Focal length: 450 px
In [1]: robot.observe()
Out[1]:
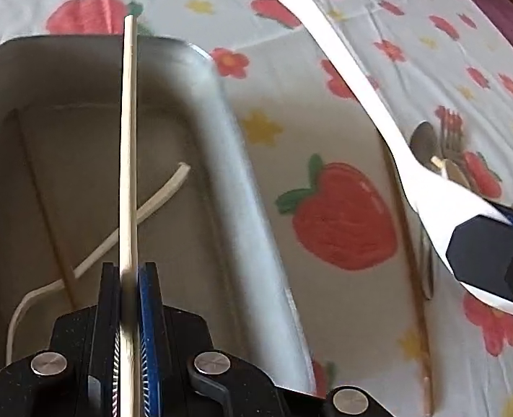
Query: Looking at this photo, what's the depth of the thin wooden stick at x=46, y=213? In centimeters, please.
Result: About 20.4 cm from the camera.
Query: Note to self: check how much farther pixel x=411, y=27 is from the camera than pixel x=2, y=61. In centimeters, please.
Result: Estimated 28.8 cm.
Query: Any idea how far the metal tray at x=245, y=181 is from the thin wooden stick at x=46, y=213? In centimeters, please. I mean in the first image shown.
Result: That's roughly 10.1 cm.
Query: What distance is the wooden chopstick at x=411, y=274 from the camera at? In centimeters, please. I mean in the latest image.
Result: 26.7 cm or so.
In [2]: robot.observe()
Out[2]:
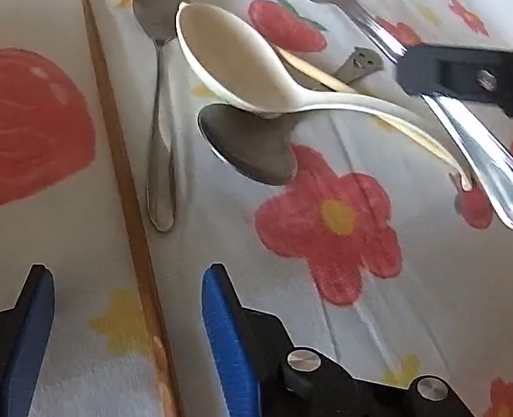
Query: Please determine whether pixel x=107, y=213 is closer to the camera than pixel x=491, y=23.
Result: yes
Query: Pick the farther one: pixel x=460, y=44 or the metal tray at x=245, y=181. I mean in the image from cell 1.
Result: pixel x=460, y=44
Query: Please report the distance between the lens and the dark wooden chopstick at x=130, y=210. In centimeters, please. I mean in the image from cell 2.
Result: Roughly 14.3 cm.
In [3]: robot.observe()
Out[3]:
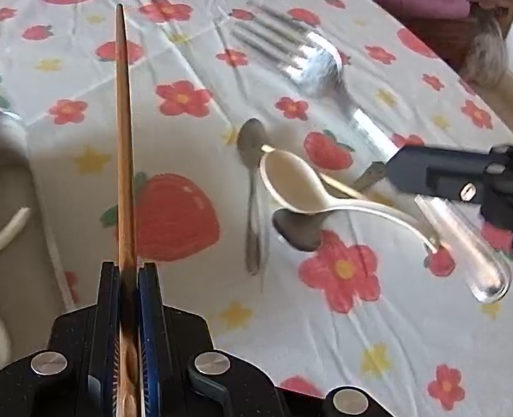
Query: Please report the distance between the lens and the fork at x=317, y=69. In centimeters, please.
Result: Somewhere near 19.4 cm.
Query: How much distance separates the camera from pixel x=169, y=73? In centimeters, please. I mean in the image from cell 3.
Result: Depth: 42.5 cm.
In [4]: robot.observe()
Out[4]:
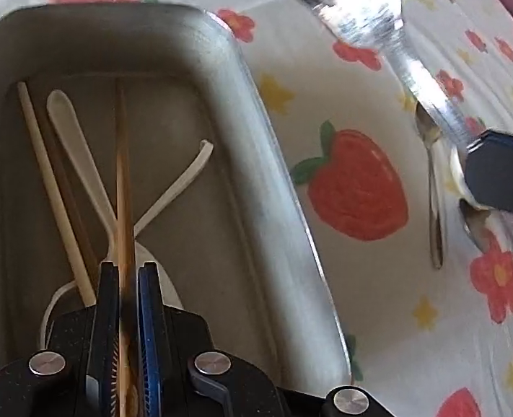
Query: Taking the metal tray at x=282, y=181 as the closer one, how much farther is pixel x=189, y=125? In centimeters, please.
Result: by 5.7 cm
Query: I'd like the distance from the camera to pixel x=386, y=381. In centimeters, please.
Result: The camera is 22.1 cm from pixel x=386, y=381.
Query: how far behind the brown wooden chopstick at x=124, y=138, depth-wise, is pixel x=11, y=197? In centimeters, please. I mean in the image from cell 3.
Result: Looks like 13.5 cm.
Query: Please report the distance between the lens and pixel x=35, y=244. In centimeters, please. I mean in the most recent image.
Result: It's 18.1 cm away.
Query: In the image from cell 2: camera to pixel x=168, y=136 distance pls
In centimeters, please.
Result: Roughly 16.5 cm.
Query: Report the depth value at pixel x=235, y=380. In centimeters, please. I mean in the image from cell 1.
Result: Approximately 7.9 cm.
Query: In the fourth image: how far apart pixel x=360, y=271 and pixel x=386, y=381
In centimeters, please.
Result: About 6.3 cm apart.
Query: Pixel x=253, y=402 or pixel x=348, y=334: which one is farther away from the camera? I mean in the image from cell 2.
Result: It would be pixel x=348, y=334.
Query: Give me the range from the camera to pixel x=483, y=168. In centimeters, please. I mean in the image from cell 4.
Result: It's 11.6 cm away.
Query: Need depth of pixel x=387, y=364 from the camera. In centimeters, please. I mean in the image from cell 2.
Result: Pixel x=387, y=364 sits about 15.2 cm away.
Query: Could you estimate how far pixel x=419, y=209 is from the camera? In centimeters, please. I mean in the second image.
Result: It's roughly 20.1 cm from the lens.
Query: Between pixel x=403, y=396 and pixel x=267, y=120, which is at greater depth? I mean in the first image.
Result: Farther: pixel x=267, y=120
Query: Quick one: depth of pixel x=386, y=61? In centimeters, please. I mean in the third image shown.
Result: 55.0 cm or so.
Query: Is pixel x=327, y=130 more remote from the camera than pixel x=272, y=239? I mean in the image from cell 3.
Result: yes
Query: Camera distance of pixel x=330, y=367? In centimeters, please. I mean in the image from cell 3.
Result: 28.0 cm from the camera.
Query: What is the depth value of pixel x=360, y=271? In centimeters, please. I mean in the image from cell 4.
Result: Pixel x=360, y=271 sits about 24.5 cm away.
